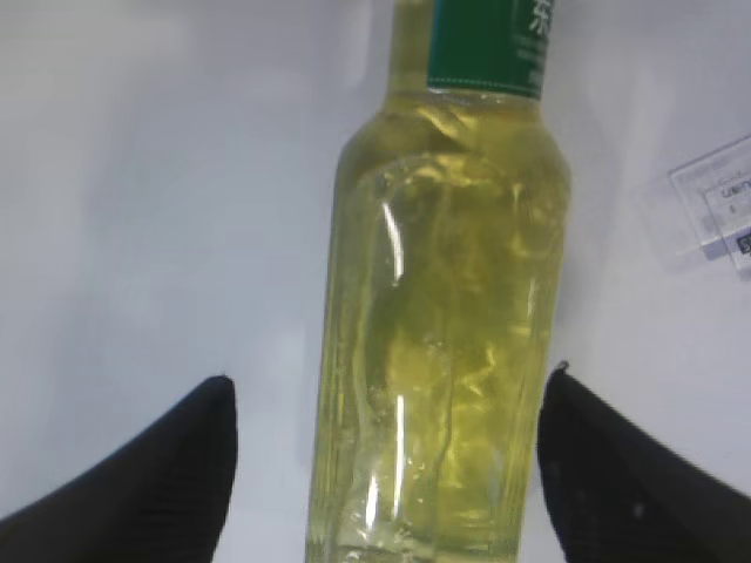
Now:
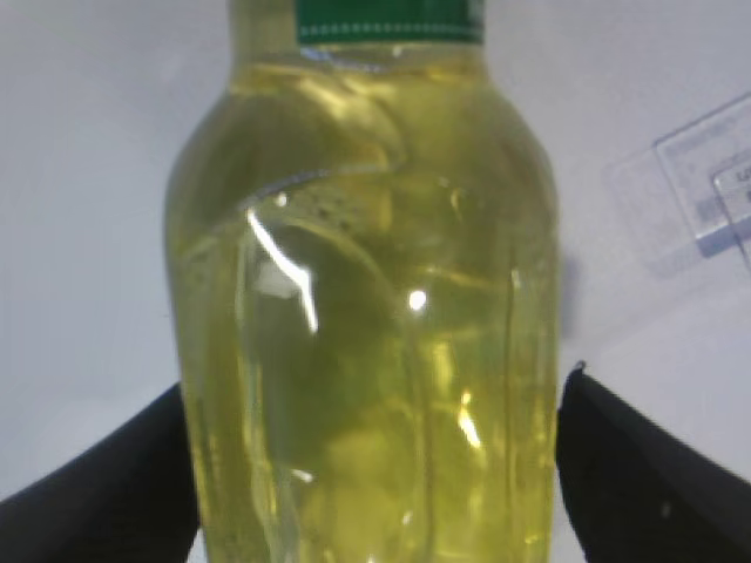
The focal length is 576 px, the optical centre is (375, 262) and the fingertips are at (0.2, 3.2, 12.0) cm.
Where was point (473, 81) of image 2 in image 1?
[528, 120]
